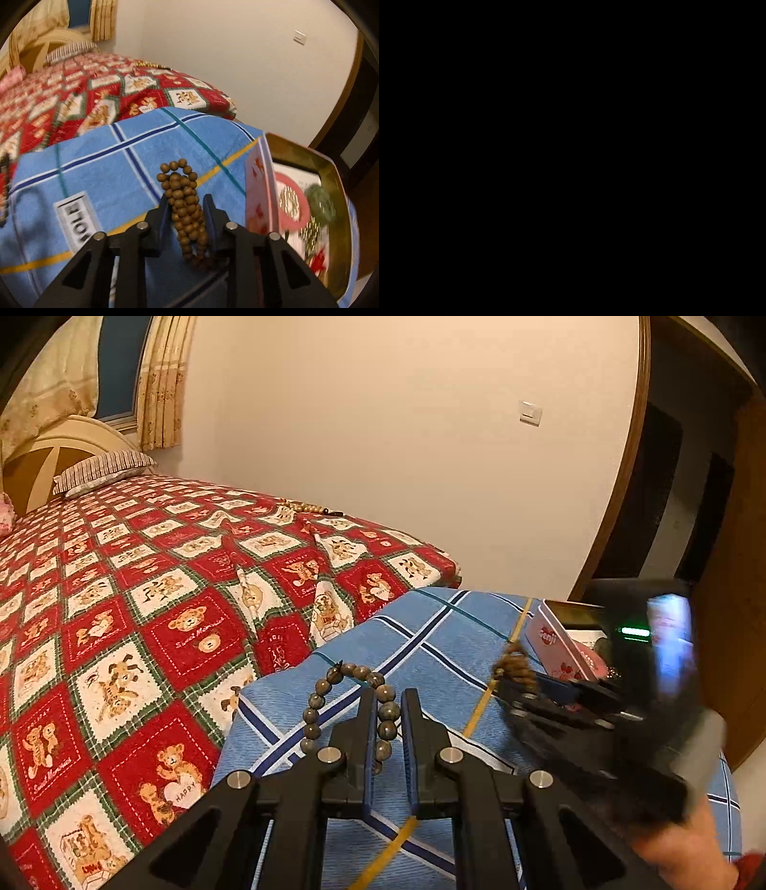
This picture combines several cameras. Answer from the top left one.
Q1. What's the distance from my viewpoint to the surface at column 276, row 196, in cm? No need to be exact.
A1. Roughly 9 cm

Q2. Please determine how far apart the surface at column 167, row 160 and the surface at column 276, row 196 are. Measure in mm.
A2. Roughly 107 mm

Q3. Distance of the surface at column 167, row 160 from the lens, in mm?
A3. Roughly 148 mm

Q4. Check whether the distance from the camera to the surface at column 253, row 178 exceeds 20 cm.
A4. Nope

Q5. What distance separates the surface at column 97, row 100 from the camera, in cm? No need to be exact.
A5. Roughly 22 cm

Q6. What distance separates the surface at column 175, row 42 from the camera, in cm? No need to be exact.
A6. Roughly 116 cm

